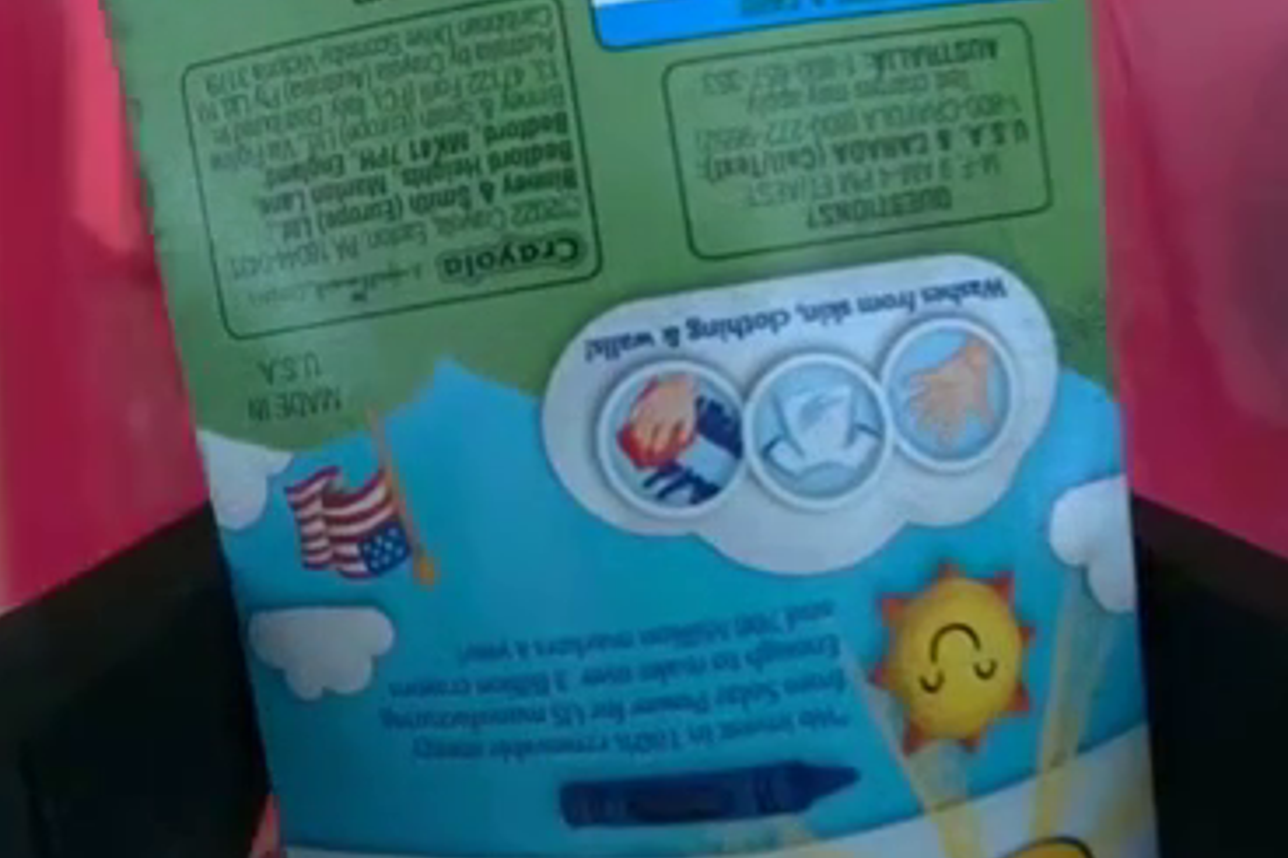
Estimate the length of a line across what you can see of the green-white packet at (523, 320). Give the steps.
Real span ≈ 6.5 cm
Endpoints: (179, 351), (1100, 270)
Apparent span = sqrt((1100 - 179)^2 + (351 - 270)^2) = 925 px
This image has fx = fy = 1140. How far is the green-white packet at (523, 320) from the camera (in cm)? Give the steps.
Depth = focal length * real span / apparent span = 1140 * 6.5 / 925 = 8.0 cm
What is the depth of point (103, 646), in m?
0.07
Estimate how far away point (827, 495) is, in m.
0.08
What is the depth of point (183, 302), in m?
0.08
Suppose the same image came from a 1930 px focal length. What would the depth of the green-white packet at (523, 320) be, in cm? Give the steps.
Depth = focal length * real span / apparent span = 1930 * 6.5 / 925 = 13.6 cm
